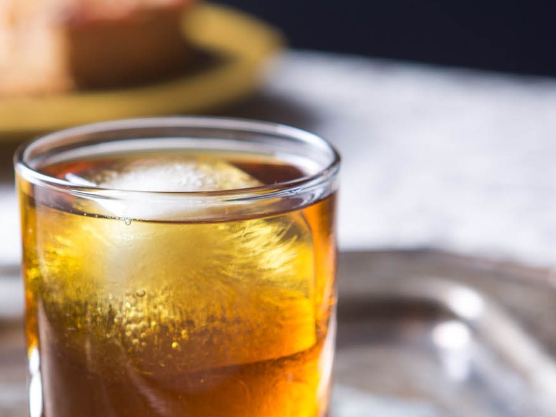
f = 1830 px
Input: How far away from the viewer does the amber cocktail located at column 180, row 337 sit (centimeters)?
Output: Maybe 40.2 cm.
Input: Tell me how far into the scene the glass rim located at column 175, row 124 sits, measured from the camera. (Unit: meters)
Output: Around 0.453 m.
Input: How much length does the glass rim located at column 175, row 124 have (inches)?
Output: close to 3.0 in
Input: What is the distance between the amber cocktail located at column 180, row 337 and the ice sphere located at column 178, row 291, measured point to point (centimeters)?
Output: Roughly 1.1 cm in a straight line.
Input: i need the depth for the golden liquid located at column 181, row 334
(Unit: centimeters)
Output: About 40.2 cm.
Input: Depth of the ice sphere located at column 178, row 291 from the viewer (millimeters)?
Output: That's 398 mm.
